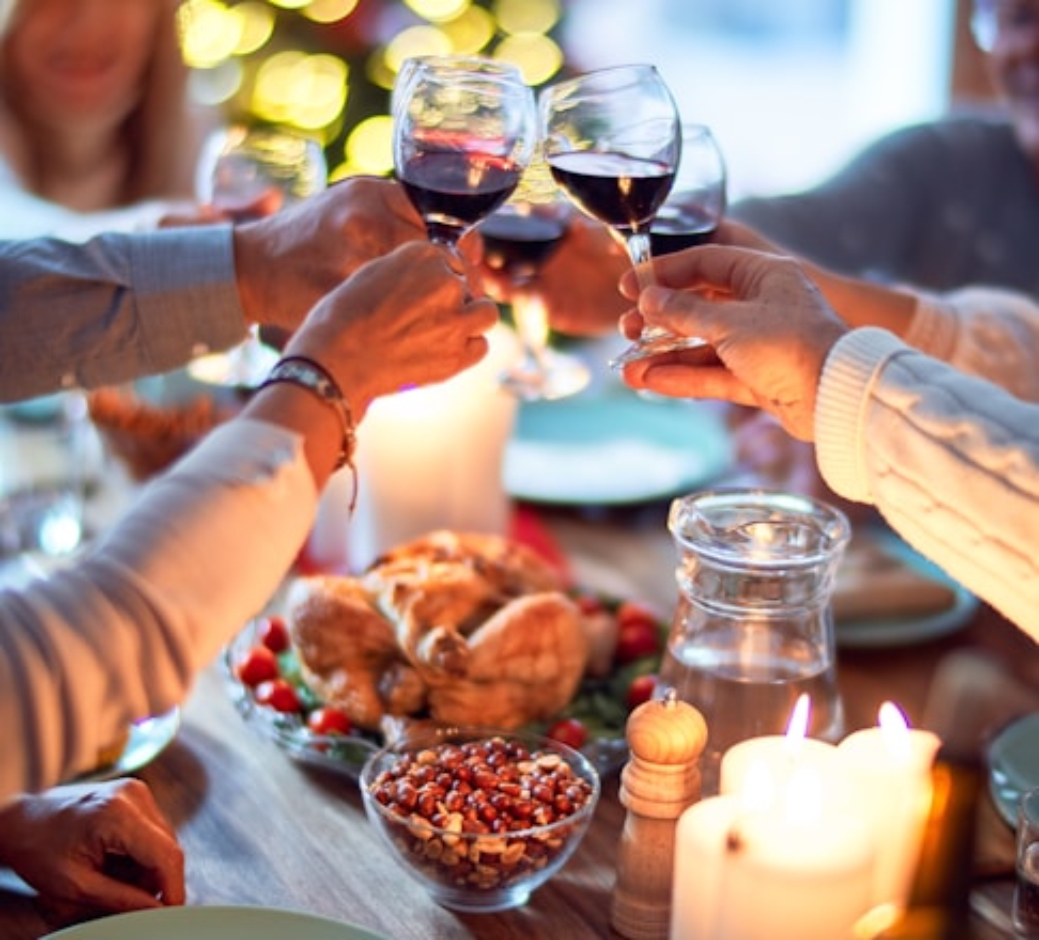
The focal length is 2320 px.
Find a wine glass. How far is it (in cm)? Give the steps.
Location: (614, 152)
Edge pixels: (601, 69), (646, 353)
Size in the image = √((646 − 601)² + (353 − 69)²) = 288 px
True size ≈ 20.8 cm
Distance from the camera = focal length × true size / size in the image = 2320 × 20.8 / 288 = 167.6 cm
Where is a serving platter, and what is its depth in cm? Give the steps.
Location: (360, 744)
Edge pixels: (236, 706), (625, 701)
Size in the image = √((625 − 236)² + (706 − 701)²) = 389 px
True size ≈ 30.2 cm
Distance from the camera = focal length × true size / size in the image = 2320 × 30.2 / 389 = 180.1 cm
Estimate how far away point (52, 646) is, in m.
1.371
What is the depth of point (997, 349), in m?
2.007
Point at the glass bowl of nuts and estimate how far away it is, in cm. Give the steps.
Location: (479, 810)
Edge pixels: (364, 804), (591, 819)
Size in the image = √((591 − 364)² + (819 − 804)²) = 227 px
True size ≈ 15.5 cm
Distance from the camera = focal length × true size / size in the image = 2320 × 15.5 / 227 = 158.4 cm
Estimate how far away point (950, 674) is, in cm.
202.4
